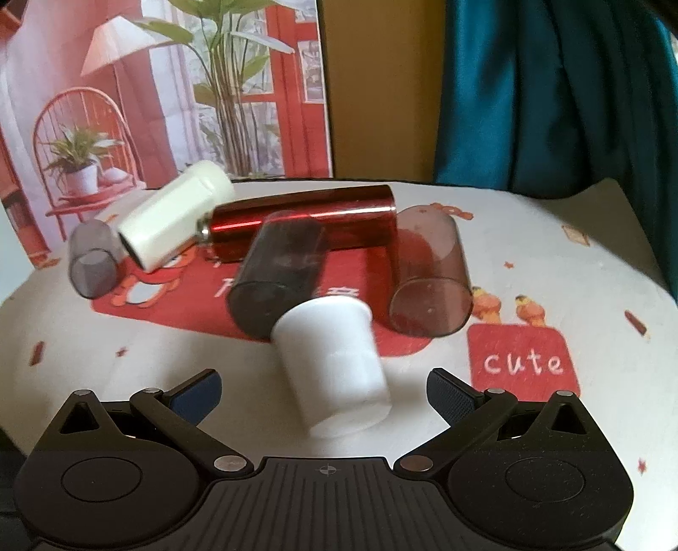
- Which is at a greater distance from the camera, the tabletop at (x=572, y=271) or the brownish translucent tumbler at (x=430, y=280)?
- Looking at the tabletop at (x=572, y=271) and the brownish translucent tumbler at (x=430, y=280), the one further back is the tabletop.
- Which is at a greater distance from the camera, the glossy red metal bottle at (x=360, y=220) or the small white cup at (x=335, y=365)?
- Looking at the glossy red metal bottle at (x=360, y=220) and the small white cup at (x=335, y=365), the one further back is the glossy red metal bottle.
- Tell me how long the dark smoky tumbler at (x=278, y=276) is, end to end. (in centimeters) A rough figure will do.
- The real-world length of the dark smoky tumbler at (x=278, y=276) comes to approximately 11 cm.
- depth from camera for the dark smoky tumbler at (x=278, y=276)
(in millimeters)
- The dark smoky tumbler at (x=278, y=276) lies at roughly 216 mm from the camera.
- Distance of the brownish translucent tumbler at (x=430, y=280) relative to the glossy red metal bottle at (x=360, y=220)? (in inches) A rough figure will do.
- The 3D distance between the glossy red metal bottle at (x=360, y=220) and the brownish translucent tumbler at (x=430, y=280) comes to 5 in.
